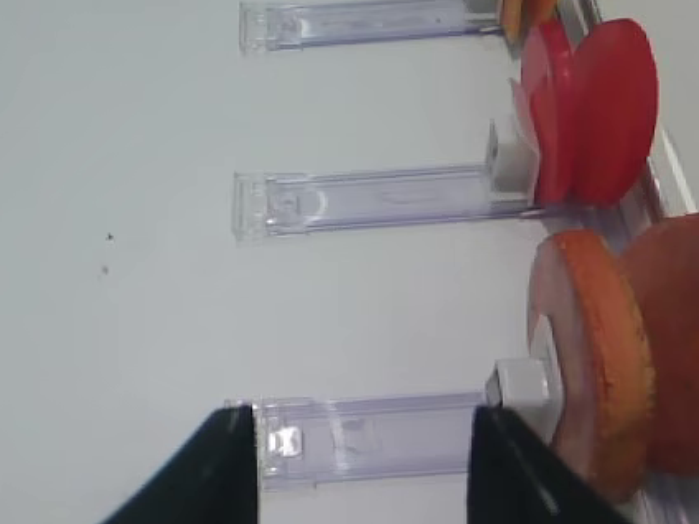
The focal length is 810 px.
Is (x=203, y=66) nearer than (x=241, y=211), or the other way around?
(x=241, y=211)

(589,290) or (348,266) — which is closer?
(589,290)

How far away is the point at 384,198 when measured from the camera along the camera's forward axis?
405mm

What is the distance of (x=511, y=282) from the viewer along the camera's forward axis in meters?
0.372

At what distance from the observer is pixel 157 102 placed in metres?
0.453

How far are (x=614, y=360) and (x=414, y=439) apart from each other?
0.112m

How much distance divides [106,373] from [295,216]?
116mm

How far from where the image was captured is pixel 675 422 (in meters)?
0.275

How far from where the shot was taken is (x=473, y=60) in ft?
1.506

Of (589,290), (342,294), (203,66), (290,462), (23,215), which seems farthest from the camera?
(203,66)

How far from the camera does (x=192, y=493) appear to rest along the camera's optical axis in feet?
0.295

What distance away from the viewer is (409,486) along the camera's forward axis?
0.319 m

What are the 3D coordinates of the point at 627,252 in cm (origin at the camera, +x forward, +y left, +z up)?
(31.8, -11.0, 0.4)

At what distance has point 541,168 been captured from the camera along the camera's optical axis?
364mm

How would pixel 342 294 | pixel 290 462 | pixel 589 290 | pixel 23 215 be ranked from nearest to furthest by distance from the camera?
pixel 589 290, pixel 290 462, pixel 342 294, pixel 23 215

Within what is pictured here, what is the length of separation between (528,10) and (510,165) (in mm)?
119

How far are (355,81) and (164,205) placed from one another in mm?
130

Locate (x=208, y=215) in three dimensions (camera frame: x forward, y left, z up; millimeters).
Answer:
(404, 70, 24)

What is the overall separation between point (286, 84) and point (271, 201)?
8.6cm

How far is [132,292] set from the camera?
0.380 metres

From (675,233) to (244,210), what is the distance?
20.6 cm

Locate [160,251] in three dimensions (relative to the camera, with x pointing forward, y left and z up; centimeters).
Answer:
(39.3, 9.2, 0.5)

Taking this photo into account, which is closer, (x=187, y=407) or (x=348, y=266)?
(x=187, y=407)
